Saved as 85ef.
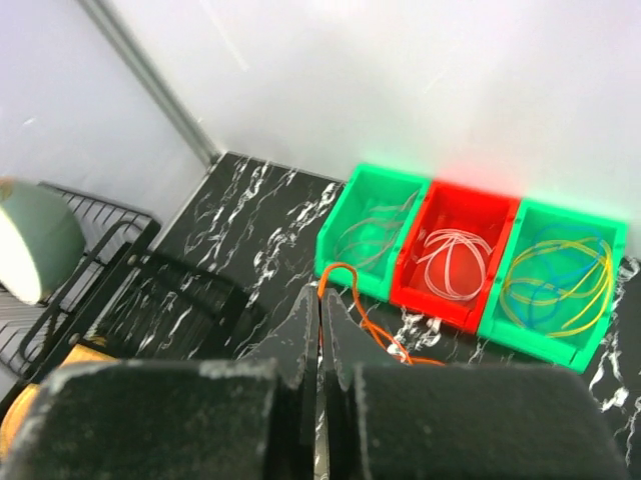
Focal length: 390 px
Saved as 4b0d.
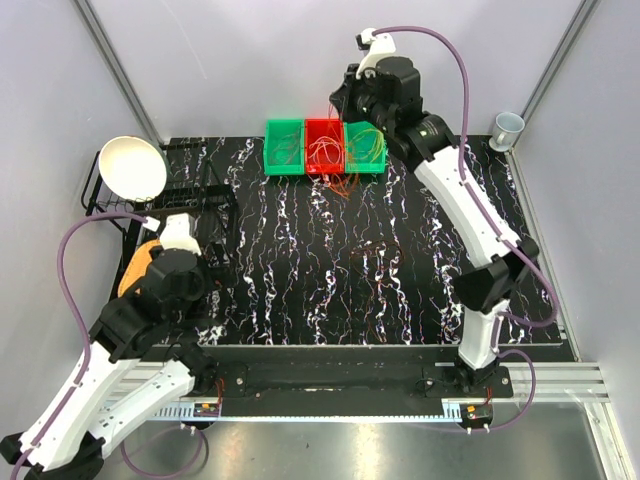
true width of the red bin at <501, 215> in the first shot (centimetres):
11.8
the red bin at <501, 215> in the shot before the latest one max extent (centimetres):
18.4
